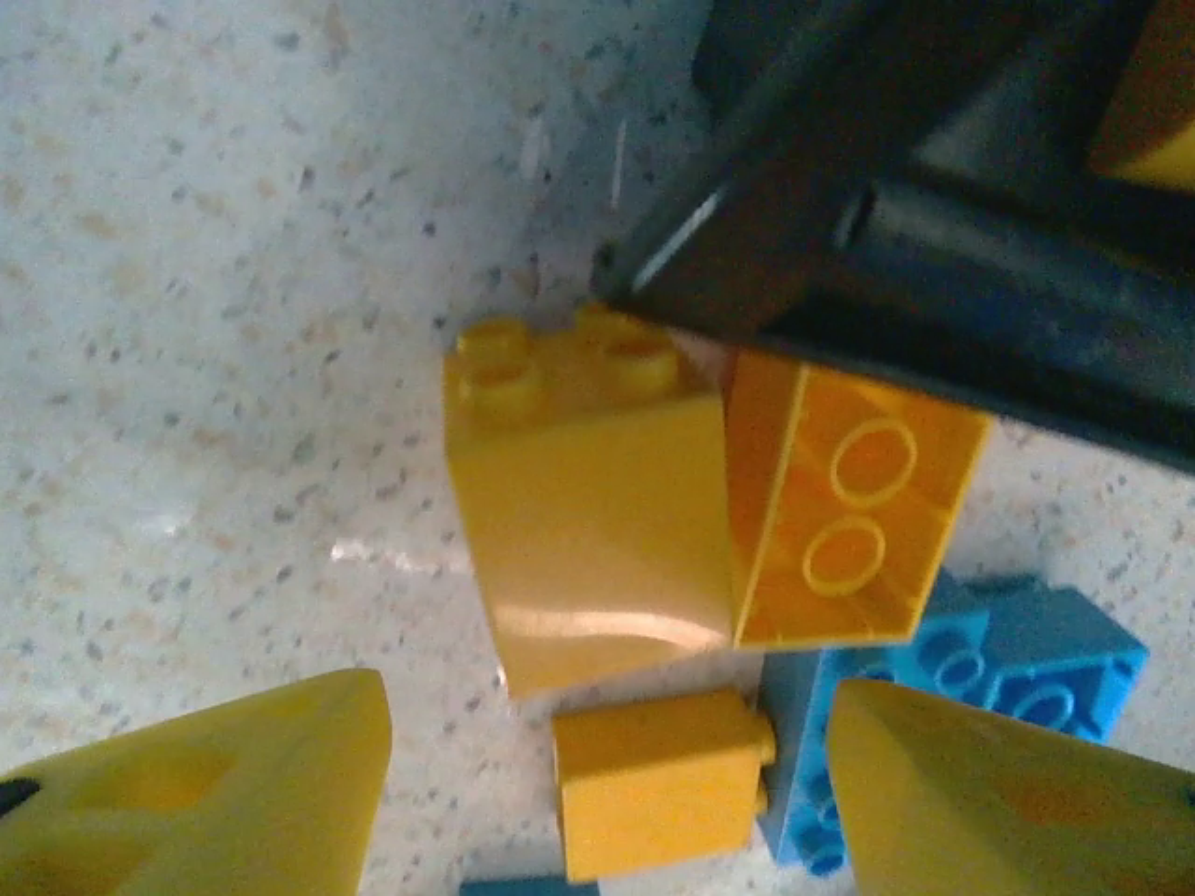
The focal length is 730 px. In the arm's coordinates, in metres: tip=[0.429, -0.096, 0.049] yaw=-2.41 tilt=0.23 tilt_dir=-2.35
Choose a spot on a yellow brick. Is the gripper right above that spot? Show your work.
Yellow brick: at (583, 434)
Spot straight below the gripper: (599, 687)
Offset right in the image ≈ -0.002 m
Offset up in the image ≈ 0.037 m
Image right, in the arm's axes = (cos(yaw), sin(yaw)) = (cos(-2.41), sin(-2.41)) = (-0.744, -0.668)
Image up, in the arm's axes = (-sin(yaw), cos(yaw)) = (0.668, -0.744)
Move = offset right * image right + offset up * image up = -0.002 * (-0.744, -0.668) + 0.037 * (0.668, -0.744) = (0.026, -0.026) m
Goal = tip + move = (0.429, -0.096) + (0.026, -0.026) = (0.455, -0.122) m
Length of the move = sqrt(0.026^2 + (-0.026)^2) = 0.037 m
Lined up (within 0.02 m)? 0.037 >= 0.02, so no
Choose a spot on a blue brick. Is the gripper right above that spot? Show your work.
Blue brick: at (1022, 648)
Spot straight below the gripper: (599, 687)
Offset right in the image ≈ 0.080 m
Offset up in the image ≈ -0.019 m (measured in the arm's xy plane; from this camera angle, the point appears above the landing spot)
Image right, in the arm's axes = (cos(yaw), sin(yaw)) = (cos(-2.41), sin(-2.41)) = (-0.744, -0.668)
Image up, in the arm's axes = (-sin(yaw), cos(yaw)) = (0.668, -0.744)
Move = offset right * image right + offset up * image up = 0.080 * (-0.744, -0.668) + (-0.019) * (0.668, -0.744) = (-0.072, -0.039) m
Goal = tip + move = (0.429, -0.096) + (-0.072, -0.039) = (0.357, -0.135) m
Length of the move = sqrt((-0.072)^2 + (-0.039)^2) = 0.082 m
Lined up (within 0.02 m)? 0.082 >= 0.02, so no
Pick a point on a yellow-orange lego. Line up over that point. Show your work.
Yellow-orange lego: at (658, 775)
Spot straight below the gripper: (599, 687)
Offset right in the image ≈ 0.015 m
Offset up in the image ≈ -0.042 m
Image right, in the arm's axes = (cos(yaw), sin(yaw)) = (cos(-2.41), sin(-2.41)) = (-0.744, -0.668)
Image up, in the arm's axes = (-sin(yaw), cos(yaw)) = (0.668, -0.744)
Move = offset right * image right + offset up * image up = 0.015 * (-0.744, -0.668) + (-0.042) * (0.668, -0.744) = (-0.039, 0.021) m
Goal = tip + move = (0.429, -0.096) + (-0.039, 0.021) = (0.390, -0.075) m
Length of the move = sqrt((-0.039)^2 + 0.021^2) = 0.044 m
Already lined up (within 0.02 m)? 0.044 >= 0.02, so no
